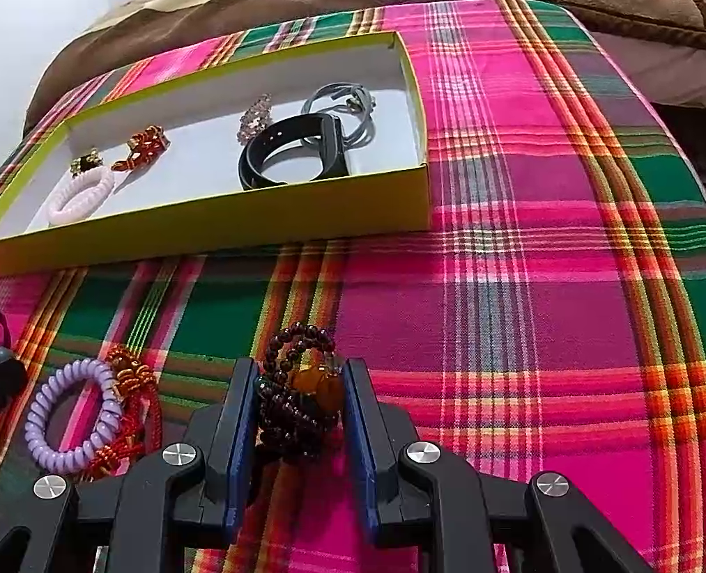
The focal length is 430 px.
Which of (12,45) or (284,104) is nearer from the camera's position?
(284,104)

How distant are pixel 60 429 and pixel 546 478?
0.589 feet

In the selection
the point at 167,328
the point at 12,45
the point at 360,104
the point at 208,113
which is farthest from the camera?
the point at 12,45

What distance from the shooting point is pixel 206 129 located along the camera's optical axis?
0.264 metres

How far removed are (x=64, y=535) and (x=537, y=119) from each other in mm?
259

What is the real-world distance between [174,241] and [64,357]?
80 mm

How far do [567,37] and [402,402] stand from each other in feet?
1.032

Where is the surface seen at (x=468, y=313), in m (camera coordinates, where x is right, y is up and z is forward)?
(0.042, -0.010, 0.151)

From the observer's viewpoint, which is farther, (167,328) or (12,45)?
(12,45)

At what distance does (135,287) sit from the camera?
19.0 cm

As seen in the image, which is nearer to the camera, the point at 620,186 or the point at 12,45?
the point at 620,186

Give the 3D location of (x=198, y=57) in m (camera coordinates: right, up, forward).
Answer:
(-0.155, 0.238, 0.377)

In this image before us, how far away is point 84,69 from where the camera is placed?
0.685 metres

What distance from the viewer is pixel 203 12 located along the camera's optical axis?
2.202ft

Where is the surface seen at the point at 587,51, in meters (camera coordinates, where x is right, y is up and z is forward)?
(0.186, 0.173, 0.255)

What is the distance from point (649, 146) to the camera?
0.183 metres

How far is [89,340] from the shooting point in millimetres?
174

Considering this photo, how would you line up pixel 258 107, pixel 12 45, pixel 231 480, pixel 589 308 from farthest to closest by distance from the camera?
1. pixel 12 45
2. pixel 258 107
3. pixel 589 308
4. pixel 231 480

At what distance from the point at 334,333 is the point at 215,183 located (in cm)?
12.2

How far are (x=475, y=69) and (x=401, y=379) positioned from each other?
221mm

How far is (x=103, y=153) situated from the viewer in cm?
28.5

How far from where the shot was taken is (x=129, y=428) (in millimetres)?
137

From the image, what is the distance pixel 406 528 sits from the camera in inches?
2.61
